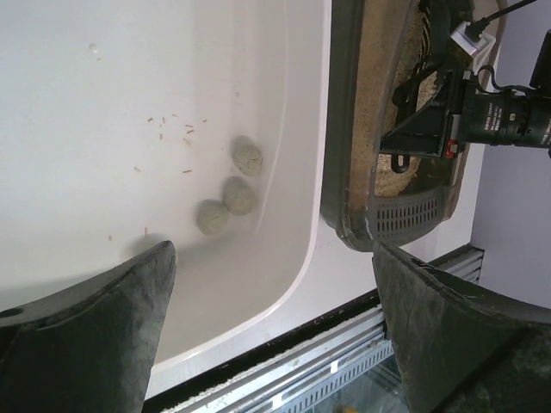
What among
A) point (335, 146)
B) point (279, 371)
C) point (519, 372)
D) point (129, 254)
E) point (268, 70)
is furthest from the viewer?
point (279, 371)

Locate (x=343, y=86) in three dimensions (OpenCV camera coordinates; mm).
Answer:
(71, -129, 358)

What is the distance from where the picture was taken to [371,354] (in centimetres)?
60.7

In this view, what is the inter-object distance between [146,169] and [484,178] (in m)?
0.817

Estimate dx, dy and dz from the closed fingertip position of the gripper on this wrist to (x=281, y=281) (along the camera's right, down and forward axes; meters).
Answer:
(0.005, 0.053, 0.173)

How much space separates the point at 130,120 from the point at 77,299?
0.762 feet

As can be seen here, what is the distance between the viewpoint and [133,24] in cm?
26.8

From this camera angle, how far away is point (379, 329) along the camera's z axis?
2.003 feet

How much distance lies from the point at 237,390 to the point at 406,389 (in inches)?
14.58

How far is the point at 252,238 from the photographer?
14.45 inches

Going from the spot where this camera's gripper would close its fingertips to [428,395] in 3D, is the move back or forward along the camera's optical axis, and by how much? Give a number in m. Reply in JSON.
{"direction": "back", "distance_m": 0.054}

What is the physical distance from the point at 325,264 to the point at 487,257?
59.1 cm

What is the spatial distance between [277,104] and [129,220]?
17.6cm

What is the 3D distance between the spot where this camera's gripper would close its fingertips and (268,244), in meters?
0.205

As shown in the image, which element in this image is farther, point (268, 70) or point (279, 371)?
point (279, 371)

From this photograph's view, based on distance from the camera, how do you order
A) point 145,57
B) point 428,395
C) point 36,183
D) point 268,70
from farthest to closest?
point 268,70
point 145,57
point 36,183
point 428,395

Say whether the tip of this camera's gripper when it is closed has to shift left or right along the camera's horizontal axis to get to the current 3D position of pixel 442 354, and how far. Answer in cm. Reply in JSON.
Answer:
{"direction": "right", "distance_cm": 4.5}

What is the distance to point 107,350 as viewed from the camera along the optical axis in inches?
3.54

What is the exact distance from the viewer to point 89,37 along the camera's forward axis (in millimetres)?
252

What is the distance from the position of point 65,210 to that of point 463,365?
0.287m

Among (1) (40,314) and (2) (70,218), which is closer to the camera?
(1) (40,314)

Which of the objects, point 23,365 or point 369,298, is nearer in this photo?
point 23,365

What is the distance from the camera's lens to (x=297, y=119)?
0.313 m

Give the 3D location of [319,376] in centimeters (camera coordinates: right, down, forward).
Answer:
(6.6, 26.7, 52.5)

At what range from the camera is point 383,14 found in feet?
1.080

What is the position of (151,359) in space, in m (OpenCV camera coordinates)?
(-0.046, 0.056, 0.122)

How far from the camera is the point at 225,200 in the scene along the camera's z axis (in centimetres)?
34.9
